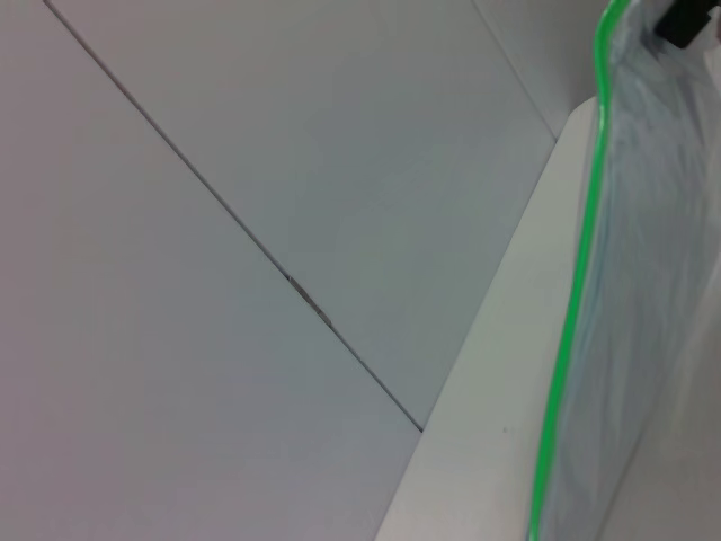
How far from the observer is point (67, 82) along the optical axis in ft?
1.232

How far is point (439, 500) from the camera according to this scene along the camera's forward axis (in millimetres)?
456

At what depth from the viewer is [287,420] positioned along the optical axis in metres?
0.434

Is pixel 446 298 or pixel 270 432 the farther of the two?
pixel 446 298

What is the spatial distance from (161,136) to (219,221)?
60 mm

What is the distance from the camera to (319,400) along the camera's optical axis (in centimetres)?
45.6

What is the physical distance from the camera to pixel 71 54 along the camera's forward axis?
380mm

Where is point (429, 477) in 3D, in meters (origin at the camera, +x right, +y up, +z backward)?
(0.053, -0.142, -0.479)

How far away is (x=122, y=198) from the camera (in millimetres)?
384

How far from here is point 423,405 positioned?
1.724 ft

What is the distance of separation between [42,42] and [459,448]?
1.185 ft

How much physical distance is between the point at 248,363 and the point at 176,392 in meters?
0.052

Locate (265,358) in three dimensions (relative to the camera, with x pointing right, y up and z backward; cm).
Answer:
(-5.5, -5.4, -43.1)

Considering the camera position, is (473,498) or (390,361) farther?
(390,361)

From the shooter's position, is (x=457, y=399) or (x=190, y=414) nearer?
(x=190, y=414)

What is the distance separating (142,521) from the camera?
0.356 m

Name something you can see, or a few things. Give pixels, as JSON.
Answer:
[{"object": "zipper", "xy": [575, 293]}]

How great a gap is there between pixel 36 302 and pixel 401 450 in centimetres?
27.4
